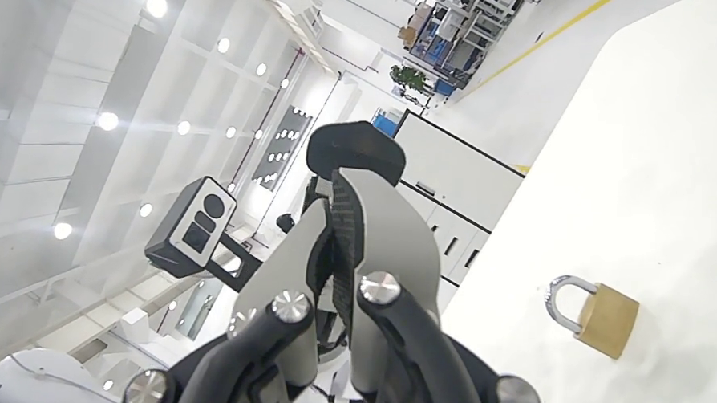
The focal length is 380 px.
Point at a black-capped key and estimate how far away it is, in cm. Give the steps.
Position in the image: (358, 149)
Endpoints: (308, 146), (405, 157)
Span in the image = √((405 − 308)² + (157 − 146)²) = 98 px
Physical span ≈ 6.1 cm
Distance from the camera = focal length × physical span ÷ span in the image = 380 × 6.1 ÷ 98 = 23.7 cm
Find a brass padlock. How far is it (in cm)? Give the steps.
Position in the image: (605, 321)
Endpoints: (575, 338), (604, 284)
Span in the image = √((604 − 575)² + (338 − 284)²) = 61 px
Physical span ≈ 4.4 cm
Distance from the camera = focal length × physical span ÷ span in the image = 380 × 4.4 ÷ 61 = 27.4 cm
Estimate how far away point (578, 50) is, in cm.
268.7
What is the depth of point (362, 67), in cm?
654.7
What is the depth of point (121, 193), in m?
4.875
